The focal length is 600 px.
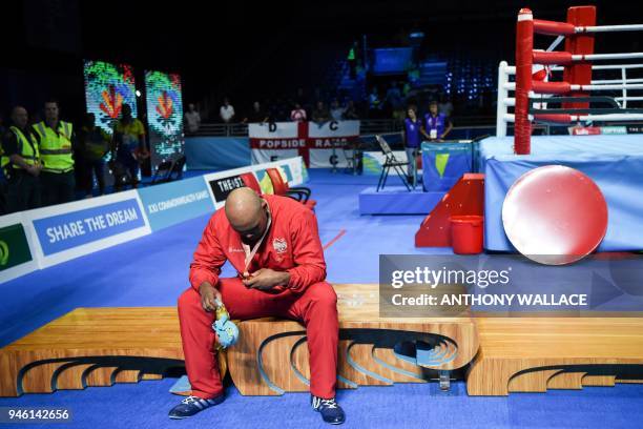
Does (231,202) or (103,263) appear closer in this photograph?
(231,202)

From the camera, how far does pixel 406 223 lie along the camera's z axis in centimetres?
773

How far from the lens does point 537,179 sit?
382 centimetres

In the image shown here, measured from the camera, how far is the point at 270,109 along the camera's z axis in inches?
766

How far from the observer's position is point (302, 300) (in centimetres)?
280

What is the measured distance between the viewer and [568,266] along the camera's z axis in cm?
384

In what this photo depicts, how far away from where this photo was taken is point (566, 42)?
498cm

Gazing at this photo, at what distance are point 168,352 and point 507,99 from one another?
410 centimetres

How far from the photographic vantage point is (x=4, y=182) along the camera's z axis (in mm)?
8008

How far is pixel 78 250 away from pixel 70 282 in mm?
1099

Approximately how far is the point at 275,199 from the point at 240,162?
1424cm

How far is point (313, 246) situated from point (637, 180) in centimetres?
237

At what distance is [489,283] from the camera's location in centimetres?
378

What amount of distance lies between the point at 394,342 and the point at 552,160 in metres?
1.71

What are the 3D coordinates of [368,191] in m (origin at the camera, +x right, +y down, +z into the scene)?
(0.67, -0.32, 8.57)

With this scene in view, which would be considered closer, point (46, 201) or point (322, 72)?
point (46, 201)

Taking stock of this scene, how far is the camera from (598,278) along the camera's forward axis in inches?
150

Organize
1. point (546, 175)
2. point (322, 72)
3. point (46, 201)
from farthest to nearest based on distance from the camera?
point (322, 72), point (46, 201), point (546, 175)

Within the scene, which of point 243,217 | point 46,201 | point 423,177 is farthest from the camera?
point 423,177

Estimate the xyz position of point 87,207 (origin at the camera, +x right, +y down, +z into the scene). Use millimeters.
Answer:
(-2556, -75, 6551)

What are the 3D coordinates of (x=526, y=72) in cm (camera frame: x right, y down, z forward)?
(134, -93, 392)

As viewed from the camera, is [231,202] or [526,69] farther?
[526,69]

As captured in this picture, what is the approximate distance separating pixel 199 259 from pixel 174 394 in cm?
69
